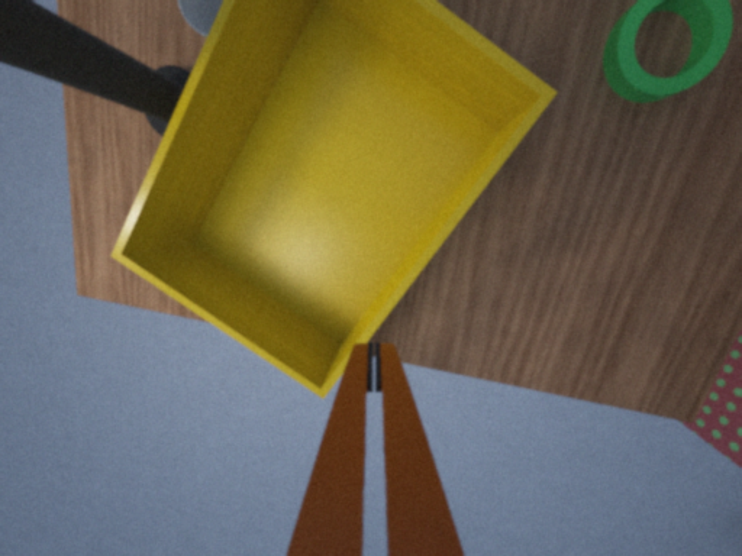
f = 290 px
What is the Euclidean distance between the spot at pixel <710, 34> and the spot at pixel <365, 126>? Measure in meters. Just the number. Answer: 0.38
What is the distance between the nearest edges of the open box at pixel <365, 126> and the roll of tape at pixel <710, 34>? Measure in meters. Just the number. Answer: 0.12
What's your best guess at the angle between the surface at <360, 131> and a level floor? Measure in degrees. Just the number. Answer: 0
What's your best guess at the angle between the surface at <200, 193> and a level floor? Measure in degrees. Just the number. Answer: 90
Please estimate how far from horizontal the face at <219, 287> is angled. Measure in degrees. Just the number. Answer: 90
